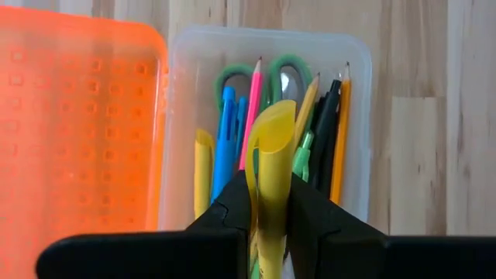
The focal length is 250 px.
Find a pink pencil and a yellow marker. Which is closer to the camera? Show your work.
Pink pencil: pixel (257, 77), depth ≈ 17.8 cm
Yellow marker: pixel (273, 129), depth ≈ 8.1 cm
Comparison: 8.1 < 17.8
Answer: yellow marker
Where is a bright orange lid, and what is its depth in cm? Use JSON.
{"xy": [83, 64], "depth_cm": 18.7}
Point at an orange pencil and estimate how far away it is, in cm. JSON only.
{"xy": [345, 100], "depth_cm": 18.2}
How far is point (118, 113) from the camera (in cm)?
19.2
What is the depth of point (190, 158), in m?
0.189
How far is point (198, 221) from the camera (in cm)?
6.5
